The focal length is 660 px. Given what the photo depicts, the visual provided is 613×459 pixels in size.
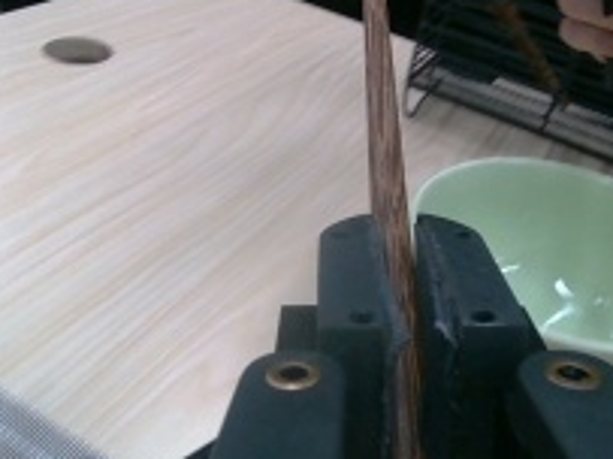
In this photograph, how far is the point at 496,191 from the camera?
30.1 cm

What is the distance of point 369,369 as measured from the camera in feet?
0.251

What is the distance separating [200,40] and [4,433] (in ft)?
1.275

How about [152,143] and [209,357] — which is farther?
[152,143]

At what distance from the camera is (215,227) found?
0.361 meters

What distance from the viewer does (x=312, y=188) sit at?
40.6 cm

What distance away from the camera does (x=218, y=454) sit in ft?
0.195

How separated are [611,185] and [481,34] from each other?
0.264m

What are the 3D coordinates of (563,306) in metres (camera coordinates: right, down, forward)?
(0.121, 0.036, 0.305)

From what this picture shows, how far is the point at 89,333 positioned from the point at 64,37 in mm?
313

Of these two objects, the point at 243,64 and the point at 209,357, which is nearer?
the point at 209,357

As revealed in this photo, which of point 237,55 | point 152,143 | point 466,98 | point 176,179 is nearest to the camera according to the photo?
point 176,179

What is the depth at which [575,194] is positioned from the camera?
301mm

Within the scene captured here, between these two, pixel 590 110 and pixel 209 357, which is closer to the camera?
pixel 209 357

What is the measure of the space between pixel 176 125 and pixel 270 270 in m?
0.150

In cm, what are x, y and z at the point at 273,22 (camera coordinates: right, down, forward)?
(-3.1, -19.3, 61.2)

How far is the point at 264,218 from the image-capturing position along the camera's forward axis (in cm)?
37.4

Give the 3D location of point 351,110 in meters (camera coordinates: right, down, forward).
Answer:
(0.035, -0.091, 0.499)

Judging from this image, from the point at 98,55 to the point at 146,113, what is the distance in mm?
92

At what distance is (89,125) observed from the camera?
1.387 ft

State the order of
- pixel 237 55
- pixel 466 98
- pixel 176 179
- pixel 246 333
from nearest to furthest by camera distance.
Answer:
pixel 246 333
pixel 176 179
pixel 466 98
pixel 237 55

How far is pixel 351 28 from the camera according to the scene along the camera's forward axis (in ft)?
2.092

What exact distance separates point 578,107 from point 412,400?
50.3cm
